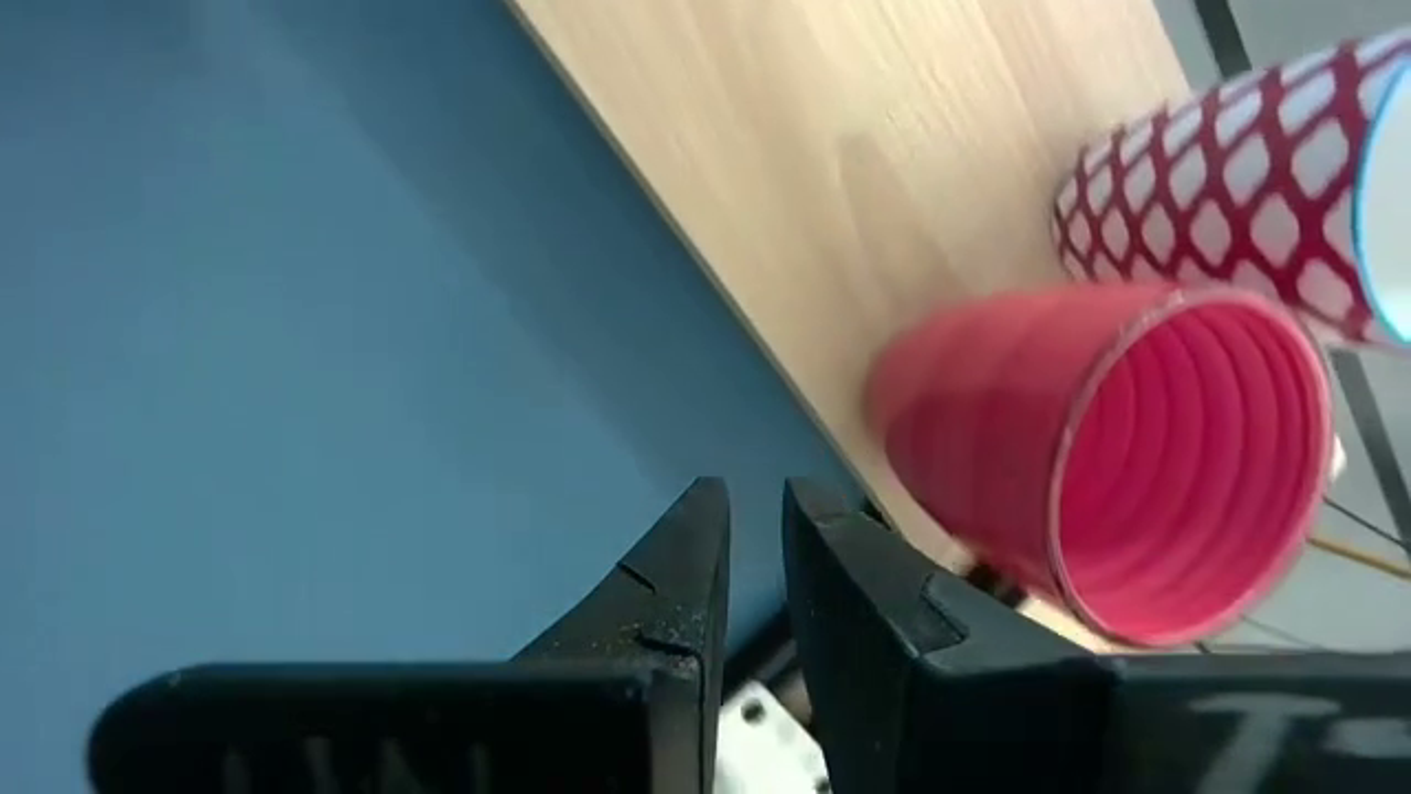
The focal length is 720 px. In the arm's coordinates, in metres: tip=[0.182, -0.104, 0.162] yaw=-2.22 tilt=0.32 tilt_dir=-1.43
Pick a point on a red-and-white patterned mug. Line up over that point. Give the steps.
Red-and-white patterned mug: at (1242, 190)
Spot straight below the gripper: (630, 386)
Gap right in the image ≈ 0.148 m
Gap up in the image ≈ 0.062 m
Image right, in the arm's axes = (cos(yaw), sin(yaw)) = (cos(-2.22), sin(-2.22)) = (-0.605, -0.797)
Image up, in the arm's axes = (-sin(yaw), cos(yaw)) = (0.797, -0.605)
Move = gap right * image right + gap up * image up = 0.148 * (-0.605, -0.797) + 0.062 * (0.797, -0.605) = (-0.040, -0.155) m
New position = tip + move = (0.182, -0.104) + (-0.040, -0.155) = (0.142, -0.259) m
Distance to move = sqrt((-0.040)^2 + (-0.155)^2) = 0.160 m
Lined up before moving (within 0.02 m)? 0.160 >= 0.02, so no
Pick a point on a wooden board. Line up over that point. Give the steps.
Wooden board: at (849, 135)
Spot straight below the gripper: (630, 386)
Gap right in the image ≈ 0.068 m
Gap up in the image ≈ 0.088 m
Image right, in the arm's axes = (cos(yaw), sin(yaw)) = (cos(-2.22), sin(-2.22)) = (-0.605, -0.797)
Image up, in the arm's axes = (-sin(yaw), cos(yaw)) = (0.797, -0.605)
Move = gap right * image right + gap up * image up = 0.068 * (-0.605, -0.797) + 0.088 * (0.797, -0.605) = (0.029, -0.107) m
New position = tip + move = (0.182, -0.104) + (0.029, -0.107) = (0.211, -0.211) m
Distance to move = sqrt(0.029^2 + (-0.107)^2) = 0.111 m
Lined up before moving (within 0.02 m)? 0.111 >= 0.02, so no
